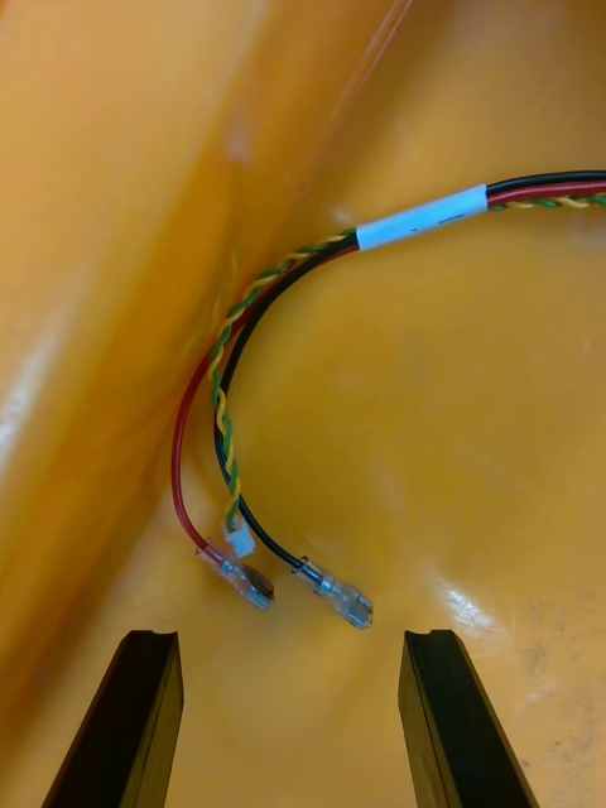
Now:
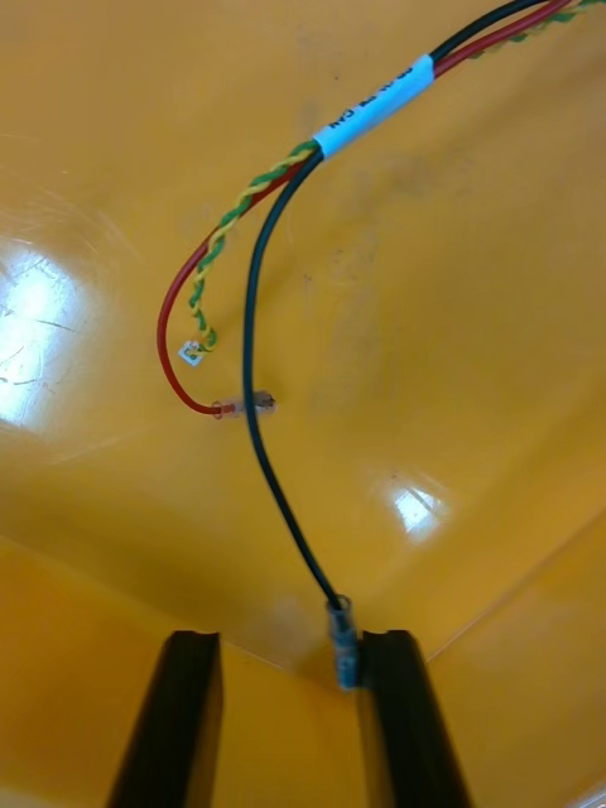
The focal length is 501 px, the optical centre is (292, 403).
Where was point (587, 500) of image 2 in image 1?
out of view
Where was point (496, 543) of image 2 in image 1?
out of view
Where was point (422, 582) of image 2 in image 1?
out of view
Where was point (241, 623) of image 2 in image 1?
out of view
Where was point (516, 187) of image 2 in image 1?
out of view
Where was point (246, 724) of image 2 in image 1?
out of view
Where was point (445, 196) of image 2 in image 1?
out of view
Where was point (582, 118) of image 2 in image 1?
out of view
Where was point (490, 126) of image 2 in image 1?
out of view
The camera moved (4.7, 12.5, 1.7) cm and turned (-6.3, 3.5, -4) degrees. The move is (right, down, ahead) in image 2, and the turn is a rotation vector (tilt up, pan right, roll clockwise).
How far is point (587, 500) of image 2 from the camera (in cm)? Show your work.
In image 1: out of view, so can't triangulate
Depth by eye ≈ 17.4 cm
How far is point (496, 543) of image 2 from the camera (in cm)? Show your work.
In image 1: out of view, so can't triangulate
Depth by eye ≈ 18.0 cm
